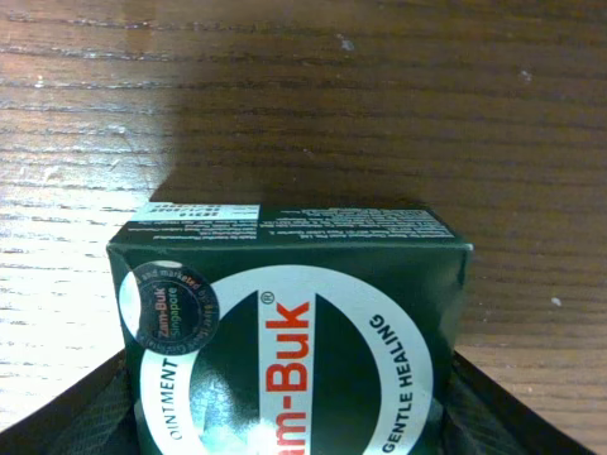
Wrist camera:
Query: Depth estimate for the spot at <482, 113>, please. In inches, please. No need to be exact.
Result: 3
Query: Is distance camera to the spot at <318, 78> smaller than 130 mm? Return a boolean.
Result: True
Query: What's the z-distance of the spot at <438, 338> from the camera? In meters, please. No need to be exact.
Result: 0.07
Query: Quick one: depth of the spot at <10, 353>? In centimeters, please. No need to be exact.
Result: 10
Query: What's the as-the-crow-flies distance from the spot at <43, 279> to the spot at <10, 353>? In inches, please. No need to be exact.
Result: 1
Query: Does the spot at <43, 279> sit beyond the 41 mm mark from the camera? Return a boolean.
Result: True
